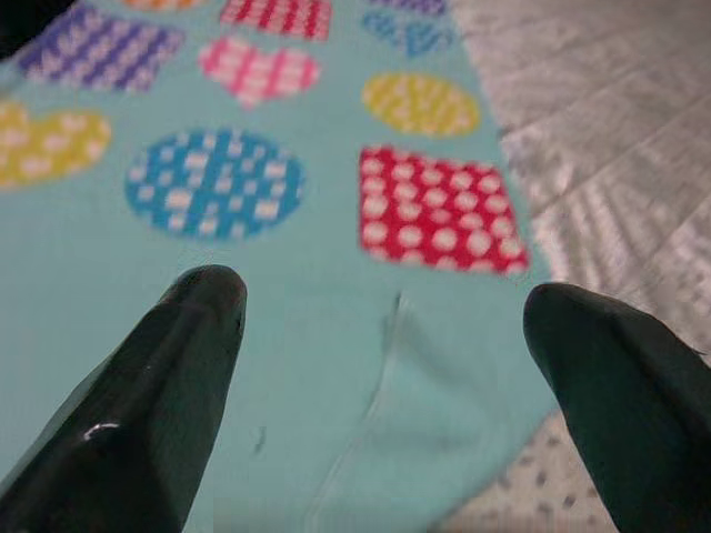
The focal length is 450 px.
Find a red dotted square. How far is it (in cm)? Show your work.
Pixel: (438, 213)
Edge pixels: (362, 199), (514, 222)
Size in pixels = sqrt((514 - 362)^2 + (222 - 199)^2) = 154 px
Actual size: about 13.2 cm
Depth = focal length * actual size / size in pixels = 450 * 13.2 / 154 = 38.6 cm
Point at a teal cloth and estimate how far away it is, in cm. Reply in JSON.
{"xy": [371, 415], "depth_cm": 24.1}
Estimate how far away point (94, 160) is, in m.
0.335
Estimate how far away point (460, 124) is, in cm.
47.2
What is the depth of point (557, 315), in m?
0.091
